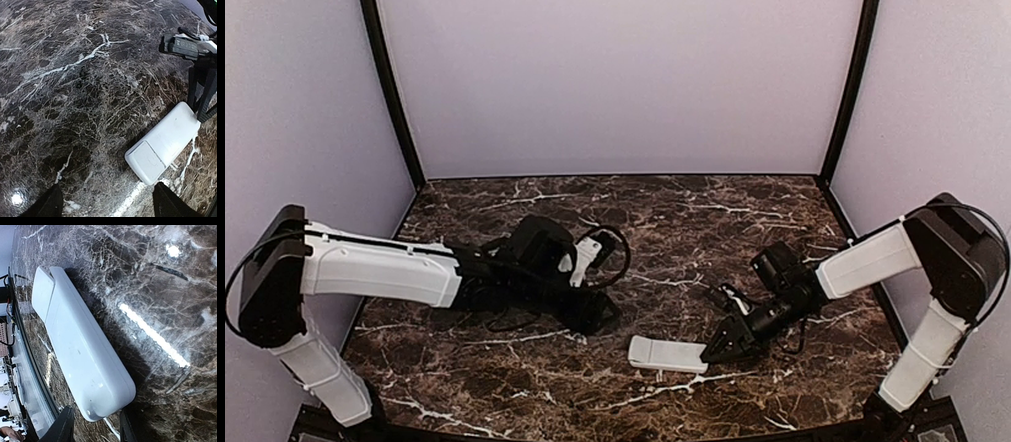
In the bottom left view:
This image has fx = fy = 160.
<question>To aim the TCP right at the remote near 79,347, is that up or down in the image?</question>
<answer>Up</answer>
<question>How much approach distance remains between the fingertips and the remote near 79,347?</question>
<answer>0.019 meters</answer>
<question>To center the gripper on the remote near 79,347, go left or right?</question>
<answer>Left</answer>
